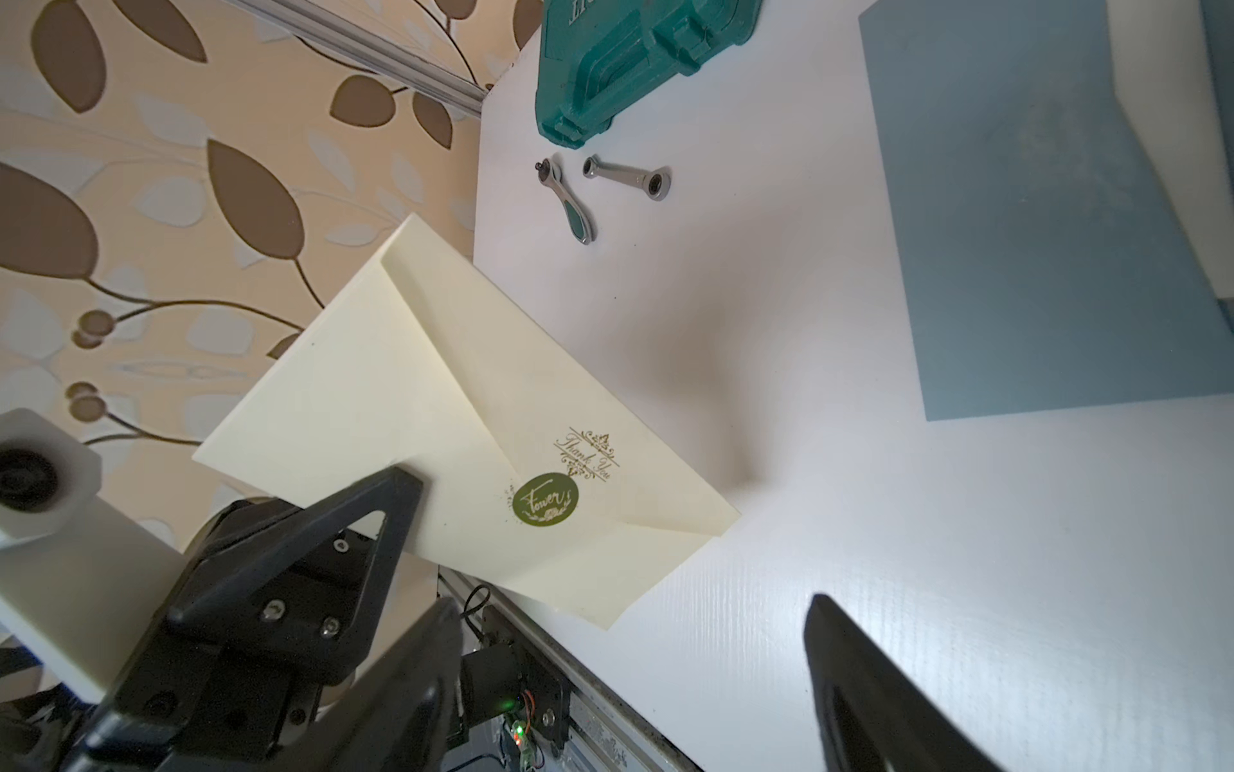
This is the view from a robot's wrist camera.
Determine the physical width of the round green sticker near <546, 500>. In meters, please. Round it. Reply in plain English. Maybe 0.03 m.
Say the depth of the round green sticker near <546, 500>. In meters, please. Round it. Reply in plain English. It's 0.20 m away.
